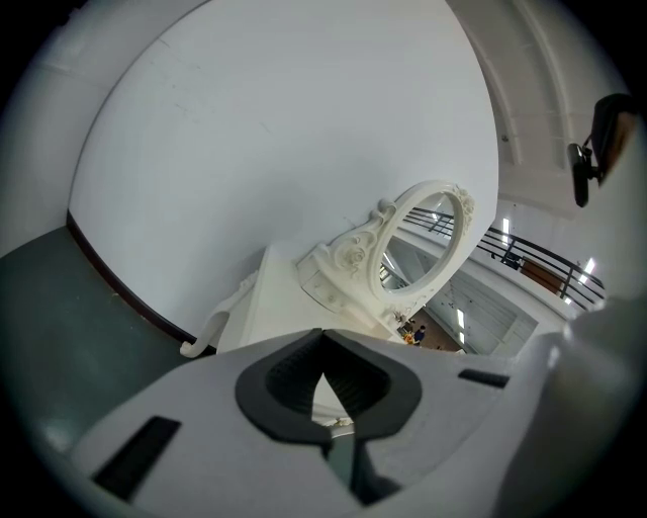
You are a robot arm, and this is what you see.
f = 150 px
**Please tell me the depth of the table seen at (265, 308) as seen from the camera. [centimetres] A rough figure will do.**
25cm

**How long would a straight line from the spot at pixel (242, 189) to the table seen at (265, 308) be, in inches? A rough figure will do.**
15in

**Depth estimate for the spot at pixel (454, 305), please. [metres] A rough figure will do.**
4.06m

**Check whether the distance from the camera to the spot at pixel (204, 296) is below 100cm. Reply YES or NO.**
YES

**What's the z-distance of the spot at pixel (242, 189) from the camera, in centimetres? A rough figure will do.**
42cm

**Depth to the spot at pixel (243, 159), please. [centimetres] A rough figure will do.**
38cm

